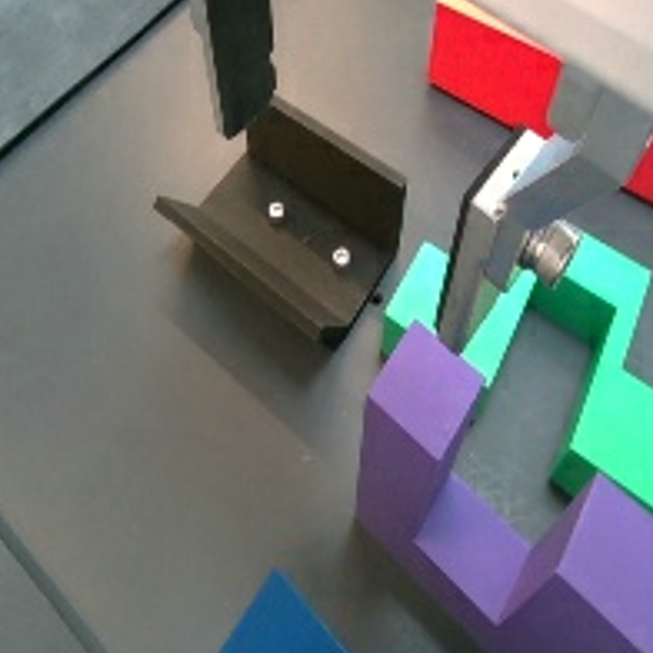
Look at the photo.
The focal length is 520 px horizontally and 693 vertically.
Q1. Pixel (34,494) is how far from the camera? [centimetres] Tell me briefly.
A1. Pixel (34,494) sits about 26.6 cm away.

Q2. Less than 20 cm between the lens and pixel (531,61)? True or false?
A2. False

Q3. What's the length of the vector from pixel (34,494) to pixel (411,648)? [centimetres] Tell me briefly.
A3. Roughly 19.7 cm in a straight line.

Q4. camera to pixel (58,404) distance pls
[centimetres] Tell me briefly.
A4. Approximately 28.7 cm.

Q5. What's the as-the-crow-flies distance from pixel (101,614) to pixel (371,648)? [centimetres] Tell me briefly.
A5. Roughly 12.6 cm.

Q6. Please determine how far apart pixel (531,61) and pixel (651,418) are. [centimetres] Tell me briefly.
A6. The distance is about 18.6 cm.

